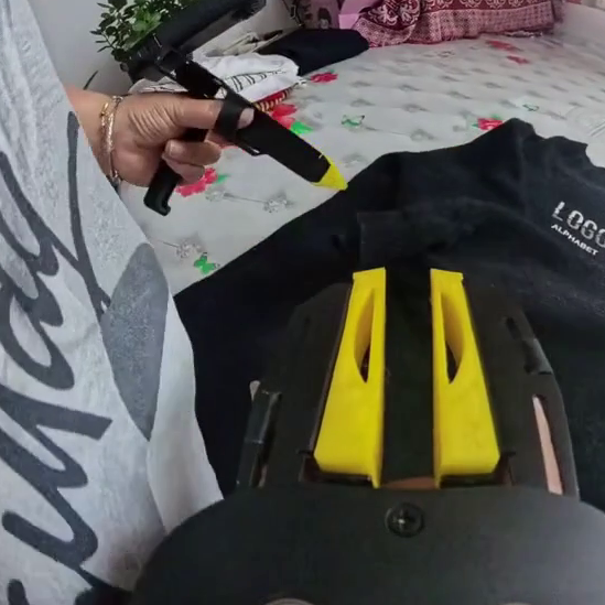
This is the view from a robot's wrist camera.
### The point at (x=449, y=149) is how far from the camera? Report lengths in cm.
About 43.8 centimetres.

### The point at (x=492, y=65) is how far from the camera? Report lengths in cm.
About 75.1 centimetres.

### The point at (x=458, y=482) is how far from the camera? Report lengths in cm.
About 5.4 centimetres.

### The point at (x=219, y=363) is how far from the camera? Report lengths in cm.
About 35.2 centimetres.

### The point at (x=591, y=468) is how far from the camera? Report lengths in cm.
About 18.4 centimetres.

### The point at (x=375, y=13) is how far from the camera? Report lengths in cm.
About 92.9 centimetres.

